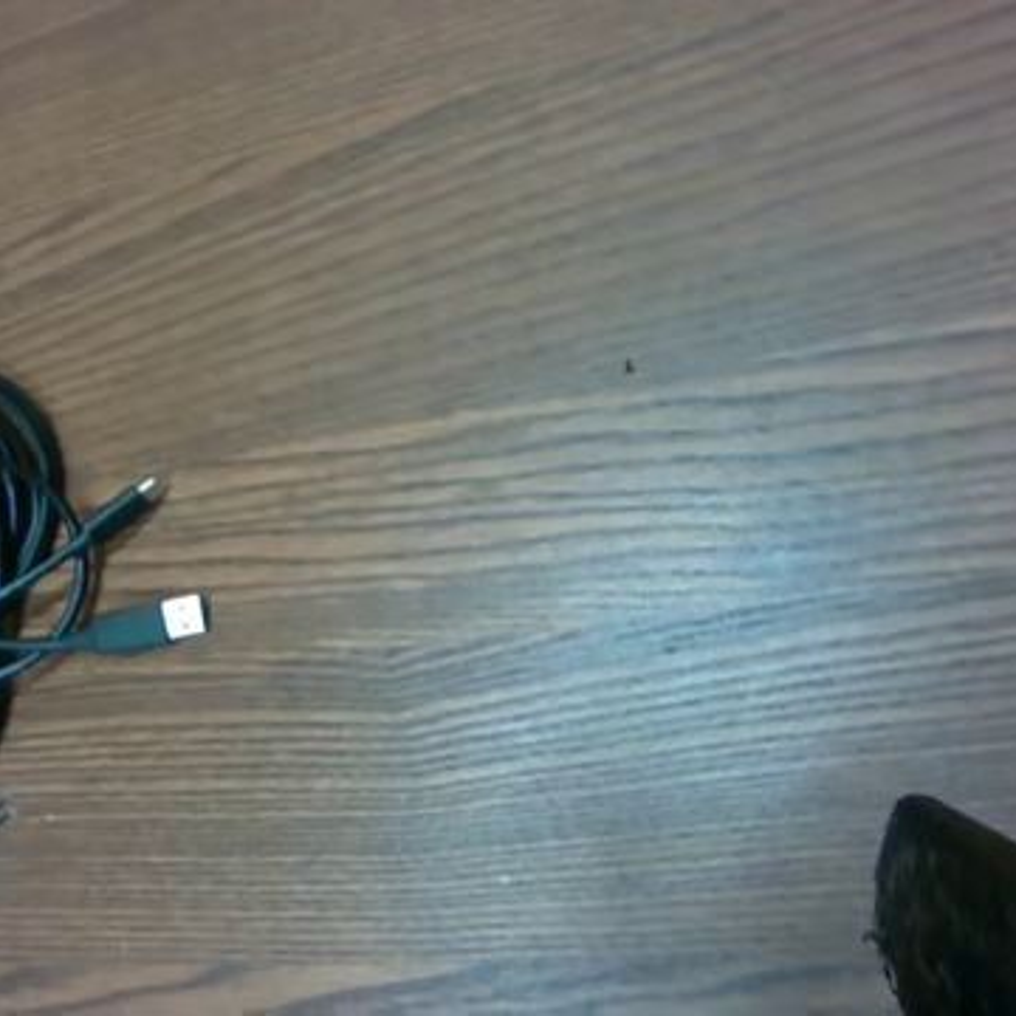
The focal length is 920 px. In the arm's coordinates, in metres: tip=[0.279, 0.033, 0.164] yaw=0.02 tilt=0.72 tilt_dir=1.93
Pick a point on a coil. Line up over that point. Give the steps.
Coil: at (26, 503)
Spot straight below the gripper: (616, 771)
Error right in the image: about -0.210 m
Error up in the image: about 0.090 m
Image right, in the arm's axes = (cos(yaw), sin(yaw)) = (cos(0.02), sin(0.02)) = (1.000, 0.020)
Image up, in the arm's axes = (-sin(yaw), cos(yaw)) = (-0.020, 1.000)
Move = error right * image right + error up * image up = -0.210 * (1.000, 0.020) + 0.090 * (-0.020, 1.000) = (-0.212, 0.086) m
Target = tip + move = (0.279, 0.033) + (-0.212, 0.086) = (0.067, 0.119) m
Length of the move = sqrt((-0.212)^2 + 0.086^2) = 0.229 m
Lined up already (within 0.02 m)? 0.229 >= 0.02, so no
